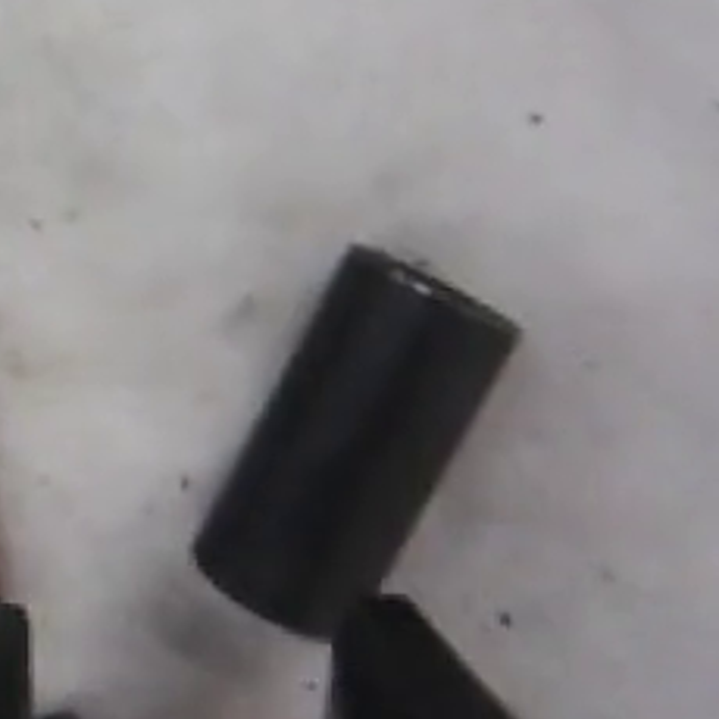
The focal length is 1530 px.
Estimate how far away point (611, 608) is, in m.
0.153
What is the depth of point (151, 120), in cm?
14.7
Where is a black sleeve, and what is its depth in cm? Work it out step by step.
Position in the image: (354, 445)
Opposite edges: (257, 615), (440, 280)
Size in pixels = sqrt((440 - 257)^2 + (615 - 280)^2) = 382 px
Real size ≈ 3.4 cm
Depth = focal length * real size / size in pixels = 1530 * 3.4 / 382 = 13.6 cm
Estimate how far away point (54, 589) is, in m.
0.152
